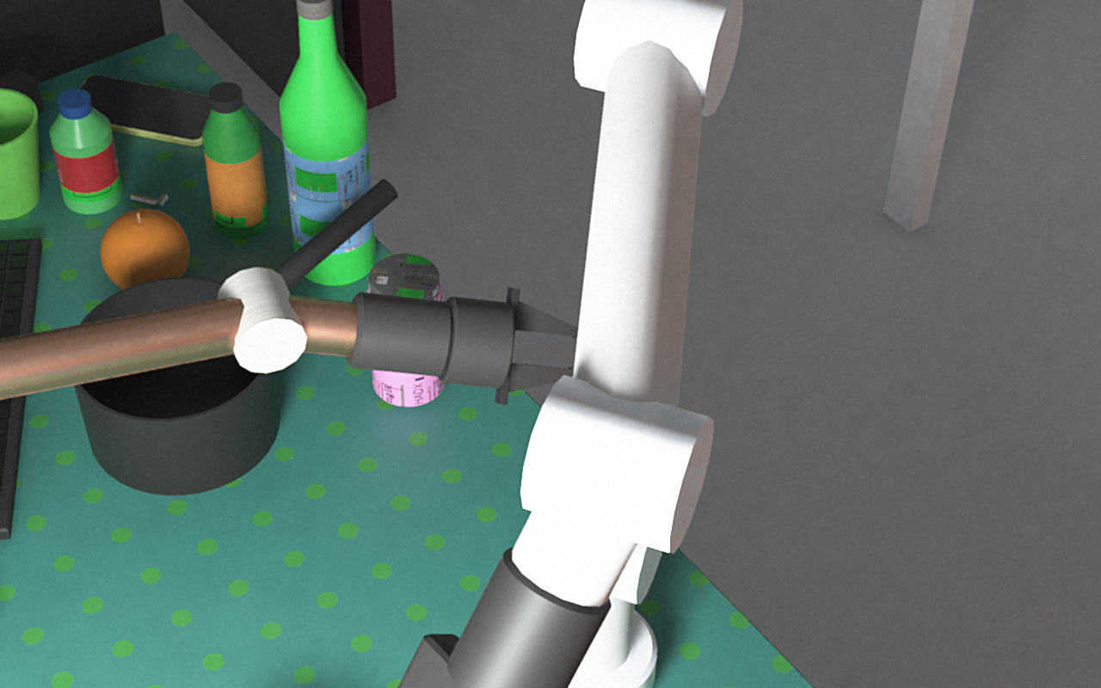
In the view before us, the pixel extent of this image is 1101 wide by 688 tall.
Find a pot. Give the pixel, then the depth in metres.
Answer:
[197,386], 1.701 metres

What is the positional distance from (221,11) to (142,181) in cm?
169.1

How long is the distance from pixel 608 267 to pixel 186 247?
0.817 m

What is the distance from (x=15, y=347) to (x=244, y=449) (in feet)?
0.977

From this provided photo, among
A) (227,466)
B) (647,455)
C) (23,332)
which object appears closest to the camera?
(647,455)

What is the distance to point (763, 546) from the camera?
275.9cm

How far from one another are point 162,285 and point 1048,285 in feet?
6.168

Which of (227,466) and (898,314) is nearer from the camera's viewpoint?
(227,466)

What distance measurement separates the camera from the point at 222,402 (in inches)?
66.48

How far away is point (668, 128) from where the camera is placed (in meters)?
1.080

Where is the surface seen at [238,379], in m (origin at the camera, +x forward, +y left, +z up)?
(1.708, 0.276, -0.032)

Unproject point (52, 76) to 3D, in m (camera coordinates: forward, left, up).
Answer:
(2.082, 0.537, 0.288)

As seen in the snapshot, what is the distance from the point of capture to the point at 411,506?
1614 mm

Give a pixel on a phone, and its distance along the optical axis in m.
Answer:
[150,109], 1.967 m

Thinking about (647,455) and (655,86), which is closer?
(647,455)

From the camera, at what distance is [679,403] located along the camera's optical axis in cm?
295.3

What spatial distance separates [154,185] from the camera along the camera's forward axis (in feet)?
6.223

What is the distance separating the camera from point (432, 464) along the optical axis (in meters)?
1.647

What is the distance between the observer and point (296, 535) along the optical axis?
1590mm
